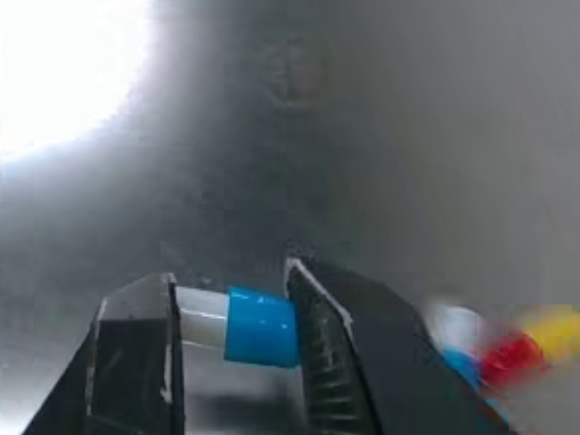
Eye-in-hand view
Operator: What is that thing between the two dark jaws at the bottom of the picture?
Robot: It's a small blue and white capsule-shaped object.
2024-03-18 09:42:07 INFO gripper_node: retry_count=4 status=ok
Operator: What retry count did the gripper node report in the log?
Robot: The gripper node reported a retry count of 4.
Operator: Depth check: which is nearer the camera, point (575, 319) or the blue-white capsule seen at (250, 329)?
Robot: The blue-white capsule seen at (250, 329)
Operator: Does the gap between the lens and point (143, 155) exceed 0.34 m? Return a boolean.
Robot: False
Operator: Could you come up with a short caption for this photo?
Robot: A gripper holds a blue and white capsule above a shiny grey surface, with more colourful pieces blurred at the right.
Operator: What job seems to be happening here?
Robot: Picking up small capsules
